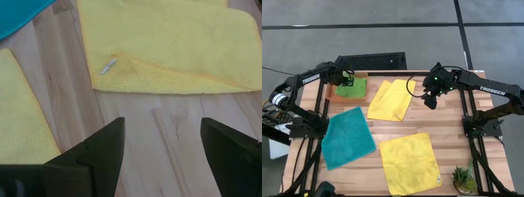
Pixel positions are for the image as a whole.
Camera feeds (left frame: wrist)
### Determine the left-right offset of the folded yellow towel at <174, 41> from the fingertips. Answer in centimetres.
right: 4.1 centimetres

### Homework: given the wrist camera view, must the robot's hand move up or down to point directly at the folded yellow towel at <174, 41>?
up

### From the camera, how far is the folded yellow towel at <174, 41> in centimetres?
~33.9 centimetres

